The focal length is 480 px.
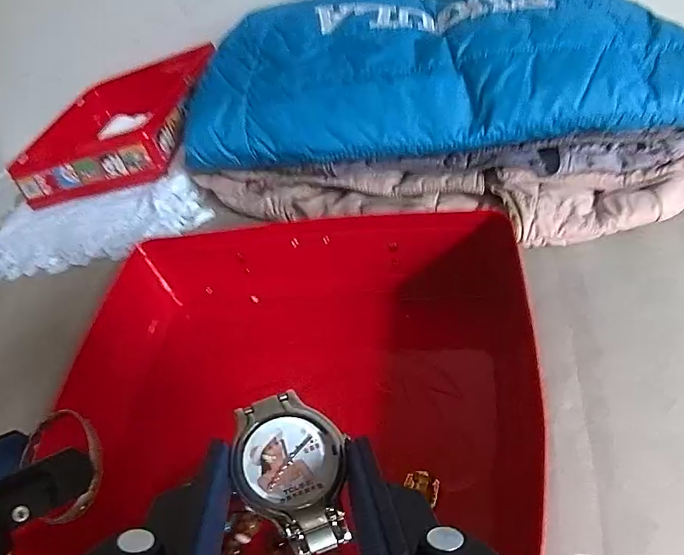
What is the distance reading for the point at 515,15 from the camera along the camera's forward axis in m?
0.337

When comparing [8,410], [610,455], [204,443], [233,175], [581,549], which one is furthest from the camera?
[233,175]

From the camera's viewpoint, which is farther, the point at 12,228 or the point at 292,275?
the point at 12,228

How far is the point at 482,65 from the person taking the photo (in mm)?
322

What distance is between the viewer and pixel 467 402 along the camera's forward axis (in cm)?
25.5

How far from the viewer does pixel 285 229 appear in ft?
0.969

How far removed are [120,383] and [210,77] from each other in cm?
28.7

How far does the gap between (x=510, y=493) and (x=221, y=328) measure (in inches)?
8.81

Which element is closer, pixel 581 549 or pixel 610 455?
pixel 581 549

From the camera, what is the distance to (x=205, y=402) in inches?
11.45

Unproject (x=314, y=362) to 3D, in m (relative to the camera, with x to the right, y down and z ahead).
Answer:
(-0.017, 0.054, 0.297)

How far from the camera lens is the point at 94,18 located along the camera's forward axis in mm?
564

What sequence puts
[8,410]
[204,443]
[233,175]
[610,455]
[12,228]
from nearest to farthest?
[610,455], [204,443], [8,410], [233,175], [12,228]

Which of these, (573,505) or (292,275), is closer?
(573,505)

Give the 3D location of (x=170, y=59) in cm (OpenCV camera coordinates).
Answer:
(-23.9, -32.6, 61.2)

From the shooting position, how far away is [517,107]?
0.311m

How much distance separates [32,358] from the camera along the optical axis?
1.166 feet

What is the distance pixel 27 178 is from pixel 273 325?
15.65 inches

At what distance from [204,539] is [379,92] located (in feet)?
1.093

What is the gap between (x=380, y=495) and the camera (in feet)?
0.295

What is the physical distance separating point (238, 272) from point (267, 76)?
179 mm

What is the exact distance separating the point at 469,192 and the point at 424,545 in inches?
12.28

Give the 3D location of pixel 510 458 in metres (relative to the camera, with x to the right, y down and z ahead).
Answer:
(0.089, 0.090, 0.222)
